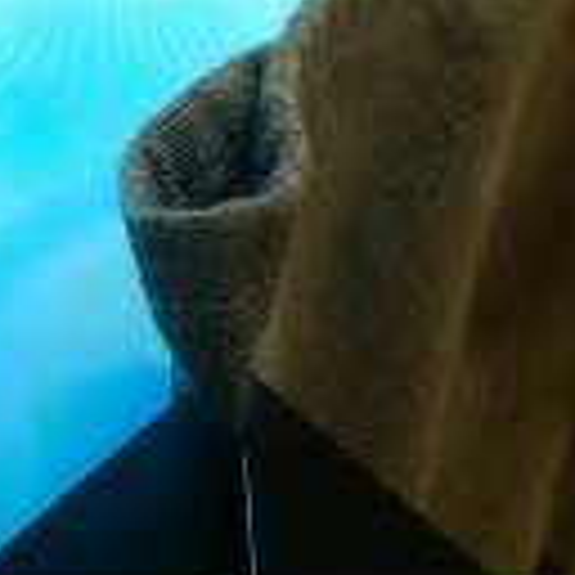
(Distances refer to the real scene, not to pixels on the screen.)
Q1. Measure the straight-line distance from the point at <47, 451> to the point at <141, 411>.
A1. ~1.0 inches.

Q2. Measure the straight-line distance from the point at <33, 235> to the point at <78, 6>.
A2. ~1.7 inches.

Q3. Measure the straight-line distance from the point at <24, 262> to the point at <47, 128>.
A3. ~1.0 inches.

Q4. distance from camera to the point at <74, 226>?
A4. ~7.9 inches.

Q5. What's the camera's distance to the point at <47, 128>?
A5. ~7.5 inches.

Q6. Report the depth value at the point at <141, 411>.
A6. ~9.1 inches.

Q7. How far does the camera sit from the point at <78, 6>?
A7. ~7.4 inches.

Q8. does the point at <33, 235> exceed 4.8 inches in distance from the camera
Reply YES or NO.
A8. YES.

